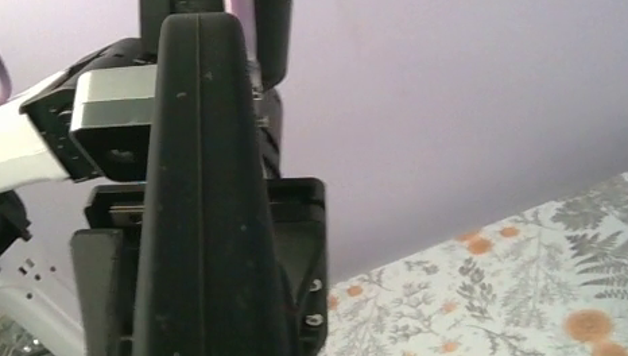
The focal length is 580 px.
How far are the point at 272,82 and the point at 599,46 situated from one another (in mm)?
599

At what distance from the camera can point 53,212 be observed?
780 mm

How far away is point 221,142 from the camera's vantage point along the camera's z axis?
72 mm

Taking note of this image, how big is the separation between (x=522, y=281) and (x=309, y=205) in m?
0.520

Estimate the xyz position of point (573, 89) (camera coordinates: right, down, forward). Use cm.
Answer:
(31.1, -10.7, 77.3)

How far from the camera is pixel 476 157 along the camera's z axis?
80.3cm

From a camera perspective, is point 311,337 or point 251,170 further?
point 311,337

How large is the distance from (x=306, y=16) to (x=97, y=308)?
555mm

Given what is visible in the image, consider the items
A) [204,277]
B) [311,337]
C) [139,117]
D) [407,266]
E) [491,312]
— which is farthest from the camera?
[407,266]

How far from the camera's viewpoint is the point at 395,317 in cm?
71.4

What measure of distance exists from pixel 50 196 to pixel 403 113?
491 mm

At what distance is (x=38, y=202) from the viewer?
2.535 feet

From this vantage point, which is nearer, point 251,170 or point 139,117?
point 251,170

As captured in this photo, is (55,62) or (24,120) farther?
(55,62)

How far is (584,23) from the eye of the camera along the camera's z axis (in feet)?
2.417

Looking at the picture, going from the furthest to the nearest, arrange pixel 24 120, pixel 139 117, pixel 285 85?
pixel 285 85 > pixel 24 120 > pixel 139 117

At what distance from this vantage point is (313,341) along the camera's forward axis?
241 millimetres

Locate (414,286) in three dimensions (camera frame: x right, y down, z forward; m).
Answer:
(0.121, 0.136, 0.747)

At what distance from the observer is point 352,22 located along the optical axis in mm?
707

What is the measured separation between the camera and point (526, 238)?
74.2cm

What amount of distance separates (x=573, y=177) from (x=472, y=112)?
0.566 feet

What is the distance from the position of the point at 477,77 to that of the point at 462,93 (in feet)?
0.082

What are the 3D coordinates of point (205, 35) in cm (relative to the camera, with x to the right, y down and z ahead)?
(-1.6, -2.1, 8.5)
